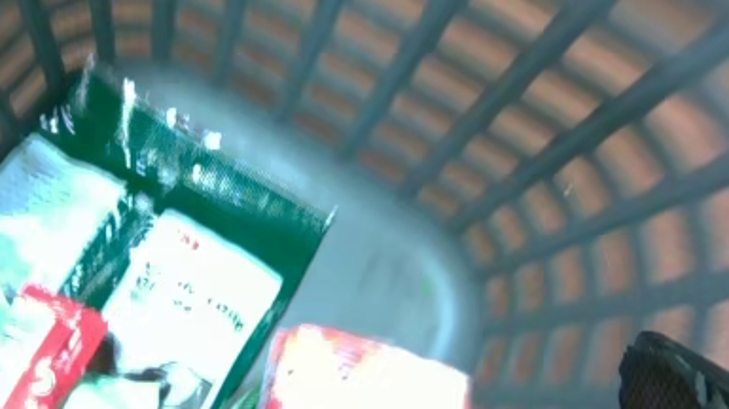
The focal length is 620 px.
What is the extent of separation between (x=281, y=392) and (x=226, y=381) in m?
0.098

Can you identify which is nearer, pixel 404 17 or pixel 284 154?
pixel 404 17

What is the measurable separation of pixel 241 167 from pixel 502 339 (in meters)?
0.137

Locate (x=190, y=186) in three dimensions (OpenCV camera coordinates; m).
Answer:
(-0.078, -0.008, 0.270)

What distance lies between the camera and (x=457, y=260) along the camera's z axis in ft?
0.968

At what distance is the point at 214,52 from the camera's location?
258 millimetres

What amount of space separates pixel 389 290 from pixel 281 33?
0.421 ft

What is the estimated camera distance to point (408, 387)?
0.560 ft

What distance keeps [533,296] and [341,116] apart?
10.7 cm

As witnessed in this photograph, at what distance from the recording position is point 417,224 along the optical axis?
29.7 centimetres

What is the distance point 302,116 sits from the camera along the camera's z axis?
0.274 meters

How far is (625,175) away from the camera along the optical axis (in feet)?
0.691

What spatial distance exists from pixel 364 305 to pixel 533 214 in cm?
8.6

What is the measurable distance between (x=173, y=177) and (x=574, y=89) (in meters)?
0.168

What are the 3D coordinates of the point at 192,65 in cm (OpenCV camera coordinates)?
(-7.9, -6.4, 27.1)

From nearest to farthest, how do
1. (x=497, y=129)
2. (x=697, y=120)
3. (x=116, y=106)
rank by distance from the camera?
(x=697, y=120) < (x=497, y=129) < (x=116, y=106)

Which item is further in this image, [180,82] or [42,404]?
[180,82]

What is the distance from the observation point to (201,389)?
0.794 ft

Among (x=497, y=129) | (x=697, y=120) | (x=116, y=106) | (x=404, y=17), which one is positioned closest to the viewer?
(x=697, y=120)

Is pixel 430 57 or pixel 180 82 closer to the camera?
pixel 430 57

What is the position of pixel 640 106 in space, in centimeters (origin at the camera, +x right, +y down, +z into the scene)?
(8.4, -3.0, 19.5)

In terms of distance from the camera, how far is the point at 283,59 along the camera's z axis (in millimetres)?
247

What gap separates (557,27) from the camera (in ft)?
0.611
